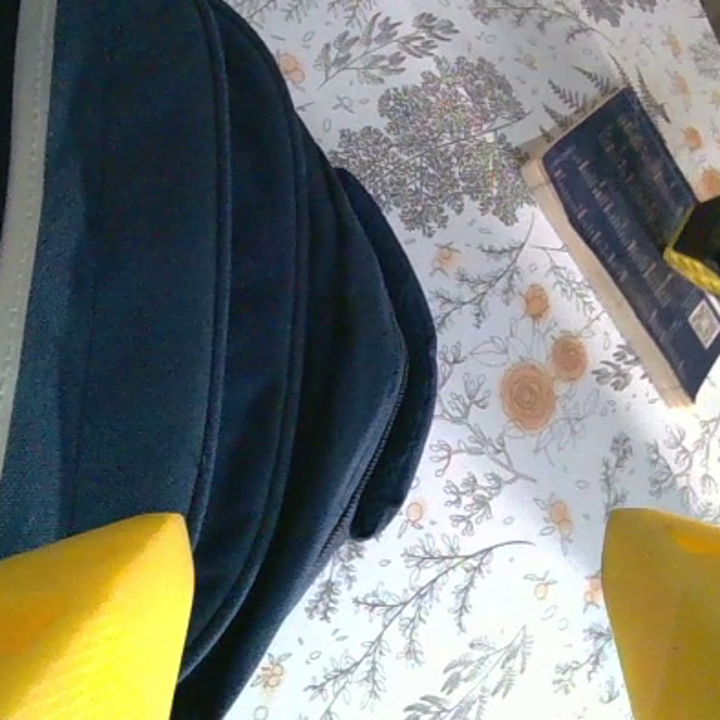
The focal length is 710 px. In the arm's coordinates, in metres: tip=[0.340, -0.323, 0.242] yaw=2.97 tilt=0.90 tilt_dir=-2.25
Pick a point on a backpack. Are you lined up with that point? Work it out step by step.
Backpack: at (125, 264)
Spot straight below the gripper: (100, 519)
Gap right in the picture ≈ -0.020 m (measured parallel to the ground, though from here the point appears right of the landing spot)
Gap up in the picture ≈ 0.068 m
Picture right, in the arm's axes = (cos(yaw), sin(yaw)) = (cos(2.97), sin(2.97)) = (-0.985, 0.171)
Picture up, in the arm's axes = (-sin(yaw), cos(yaw)) = (-0.171, -0.985)
Move = gap right × picture right + gap up × picture up = -0.020 × (-0.985, 0.171) + 0.068 × (-0.171, -0.985) = (0.008, -0.070) m
New position = tip + move = (0.340, -0.323) + (0.008, -0.070) = (0.348, -0.393) m
Length of the move = √(0.008² + (-0.070)²) = 0.070 m
Lined up (within 0.02 m)? 0.070 ≥ 0.02, so no
